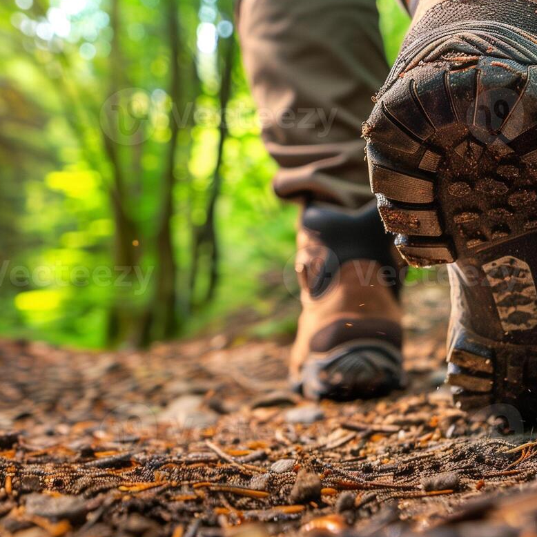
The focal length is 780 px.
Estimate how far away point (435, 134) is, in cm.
41.8
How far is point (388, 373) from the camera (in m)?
0.638
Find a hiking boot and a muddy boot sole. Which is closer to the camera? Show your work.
Hiking boot: pixel (346, 305), depth ≈ 65.0 cm
Muddy boot sole: pixel (516, 223), depth ≈ 43.9 cm
Compare the depths: 43.9 < 65.0
Closer: muddy boot sole
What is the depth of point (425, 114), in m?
0.412
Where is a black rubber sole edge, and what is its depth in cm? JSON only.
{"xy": [352, 371], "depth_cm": 62.9}
